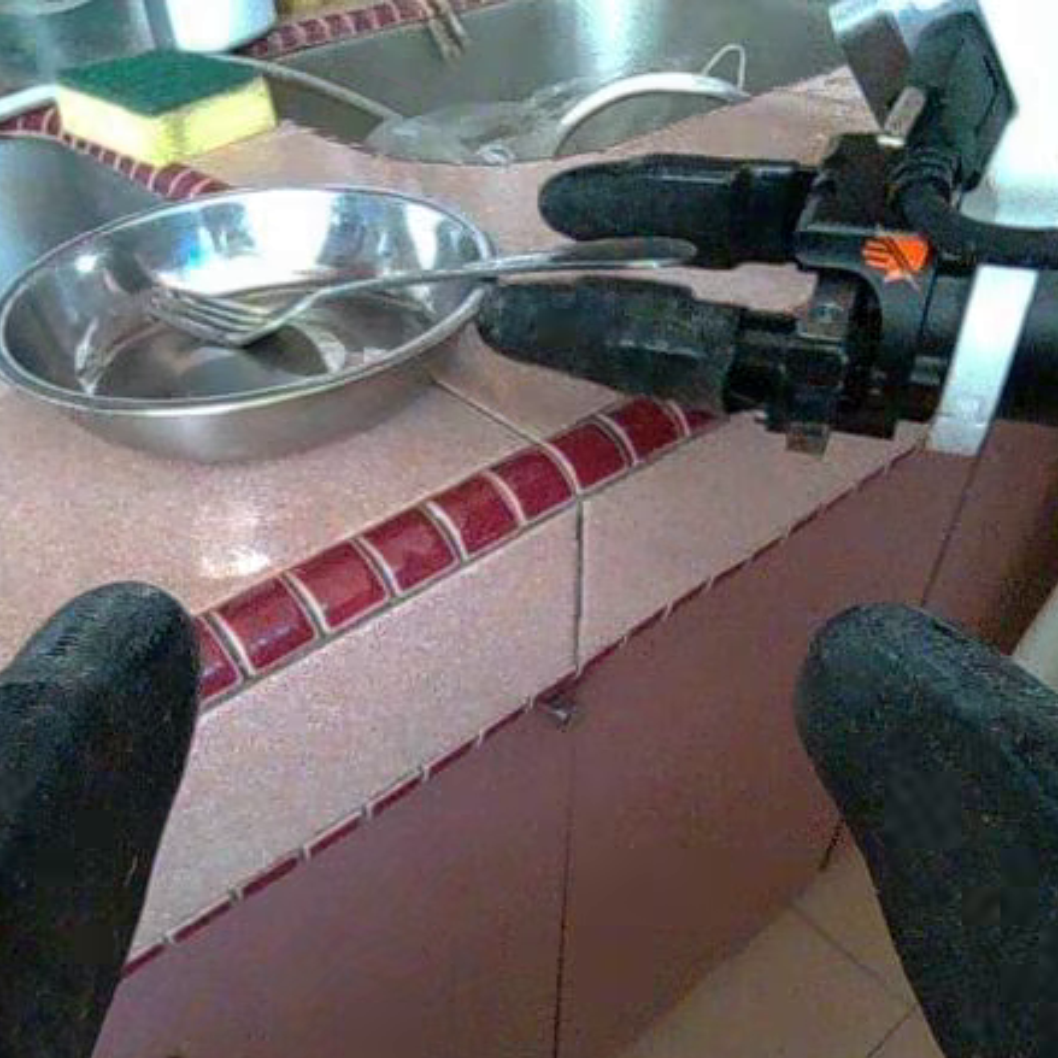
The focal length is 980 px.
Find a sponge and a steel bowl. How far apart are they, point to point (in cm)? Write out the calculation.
Sponge: at (160, 104), depth ≈ 44.3 cm
Steel bowl: at (230, 425), depth ≈ 23.9 cm
Offset in the image plane ≈ 19.2 cm
Depth offset = 44.3 - 23.9 = 20.4 cm
Total distance = sqrt(offset in the image plane^2 + depth offset^2) = sqrt(19.2^2 + 20.4^2) = 28.0 cm
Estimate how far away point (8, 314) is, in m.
0.280
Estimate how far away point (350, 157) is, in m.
0.439
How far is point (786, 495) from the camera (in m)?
0.319
